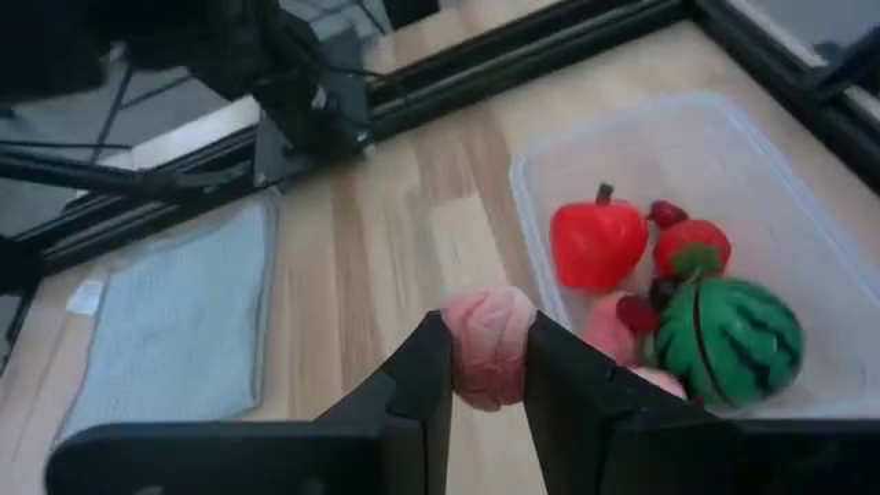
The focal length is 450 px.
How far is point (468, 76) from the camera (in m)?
0.416
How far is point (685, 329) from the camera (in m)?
0.207
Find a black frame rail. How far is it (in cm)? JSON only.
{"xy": [422, 98], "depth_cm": 42.0}
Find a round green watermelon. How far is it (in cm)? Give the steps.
Position in the image: (729, 341)
Endpoints: (723, 403), (735, 279)
Size in the image = √((735 − 723)² + (403 − 279)²) = 125 px
Physical size ≈ 5.8 cm
Distance = focal length × physical size / size in the image = 450 × 5.8 / 125 = 20.9 cm
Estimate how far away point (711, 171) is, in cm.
30.3
